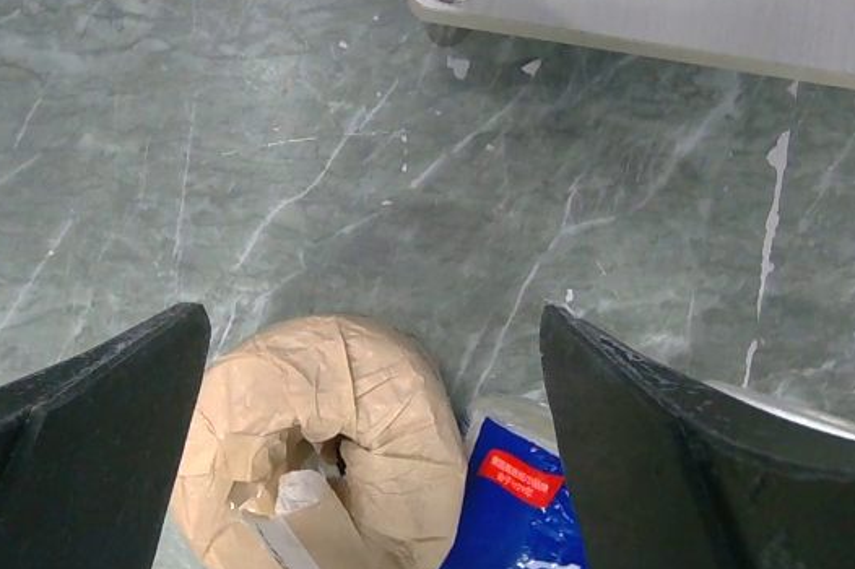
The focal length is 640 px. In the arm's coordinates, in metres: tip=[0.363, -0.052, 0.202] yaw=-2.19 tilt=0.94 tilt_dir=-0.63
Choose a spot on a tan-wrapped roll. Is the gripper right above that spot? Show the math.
Tan-wrapped roll: at (324, 382)
Where the gripper would land: (399, 300)
Error right in the image ~ -0.026 m
Error up in the image ~ -0.024 m
Image right, in the arm's axes = (cos(yaw), sin(yaw)) = (cos(-2.19), sin(-2.19)) = (-0.580, -0.814)
Image up, in the arm's axes = (-sin(yaw), cos(yaw)) = (0.814, -0.580)
Move = error right * image right + error up * image up = -0.026 * (-0.580, -0.814) + (-0.024) * (0.814, -0.580) = (-0.004, 0.035) m
Goal = tip + move = (0.363, -0.052) + (-0.004, 0.035) = (0.359, -0.017) m
Distance to move = sqrt((-0.004)**2 + 0.035**2) = 0.035 m
Lined up (within 0.02 m)? 0.035 >= 0.02, so no
